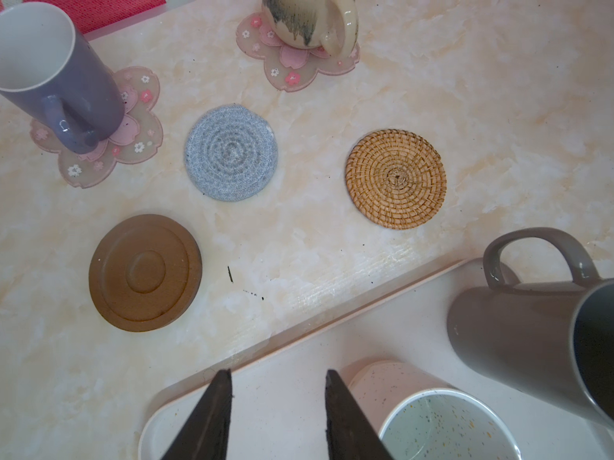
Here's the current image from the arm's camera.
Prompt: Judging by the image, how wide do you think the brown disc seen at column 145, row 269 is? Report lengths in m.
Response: about 0.112 metres

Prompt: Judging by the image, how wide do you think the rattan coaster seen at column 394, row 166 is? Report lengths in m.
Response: about 0.107 metres

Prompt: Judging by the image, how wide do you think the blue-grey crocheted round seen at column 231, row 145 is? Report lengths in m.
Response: about 0.105 metres

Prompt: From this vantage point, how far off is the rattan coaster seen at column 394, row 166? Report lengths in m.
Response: about 0.288 metres

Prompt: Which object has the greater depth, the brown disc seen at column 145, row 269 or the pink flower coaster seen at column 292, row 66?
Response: the pink flower coaster

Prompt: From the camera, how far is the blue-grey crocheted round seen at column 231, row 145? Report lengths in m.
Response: about 0.296 metres

